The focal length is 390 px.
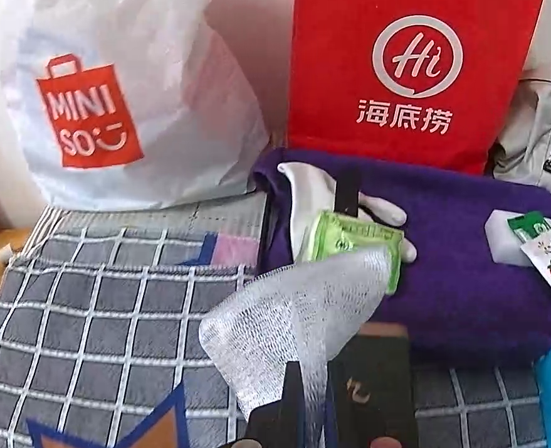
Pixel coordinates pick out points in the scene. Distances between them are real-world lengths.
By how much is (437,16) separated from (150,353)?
0.367 m

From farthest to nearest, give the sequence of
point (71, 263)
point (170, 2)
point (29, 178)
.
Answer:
point (29, 178)
point (71, 263)
point (170, 2)

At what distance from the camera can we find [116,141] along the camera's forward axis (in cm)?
28.9

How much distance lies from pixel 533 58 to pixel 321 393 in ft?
1.706

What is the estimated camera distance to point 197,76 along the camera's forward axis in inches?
10.76

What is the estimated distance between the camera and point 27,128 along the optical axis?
301 millimetres

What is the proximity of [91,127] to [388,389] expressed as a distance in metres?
0.284

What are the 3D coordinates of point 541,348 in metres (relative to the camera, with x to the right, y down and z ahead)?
(0.213, 0.094, 0.243)

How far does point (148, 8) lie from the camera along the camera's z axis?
22.4cm

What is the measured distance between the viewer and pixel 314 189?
328 millimetres

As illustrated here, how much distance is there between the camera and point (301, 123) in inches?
15.11

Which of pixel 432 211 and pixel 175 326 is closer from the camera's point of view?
pixel 175 326

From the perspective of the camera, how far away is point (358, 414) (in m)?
0.080

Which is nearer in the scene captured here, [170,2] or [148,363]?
[170,2]

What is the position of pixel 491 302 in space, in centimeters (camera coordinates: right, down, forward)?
(19.6, 6.7, 30.6)

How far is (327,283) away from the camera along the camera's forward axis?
13.4 cm

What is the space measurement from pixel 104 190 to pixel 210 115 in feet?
0.424

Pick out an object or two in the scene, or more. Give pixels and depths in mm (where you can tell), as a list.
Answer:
- white glove [317, 197]: 326 mm
- checked bedspread [96, 304]: 299 mm
- green packet [348, 243]
